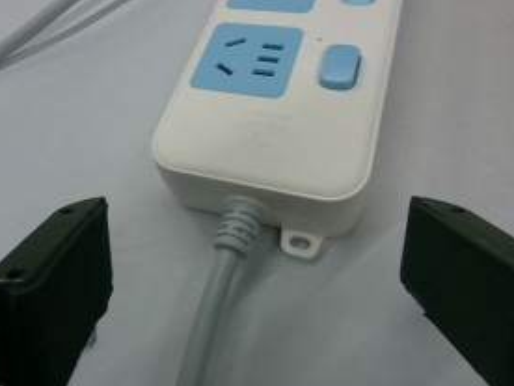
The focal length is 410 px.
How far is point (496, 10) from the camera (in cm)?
17.4
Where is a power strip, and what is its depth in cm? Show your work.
Pixel: (267, 131)
Edges: (179, 81), (378, 118)
Span in the image = √((378 − 179)² + (118 − 81)²) = 202 px
True span ≈ 6.9 cm
Depth = focal length × true span / span in the image = 410 × 6.9 / 202 = 14.0 cm
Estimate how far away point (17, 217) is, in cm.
16.5
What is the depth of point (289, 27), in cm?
14.8
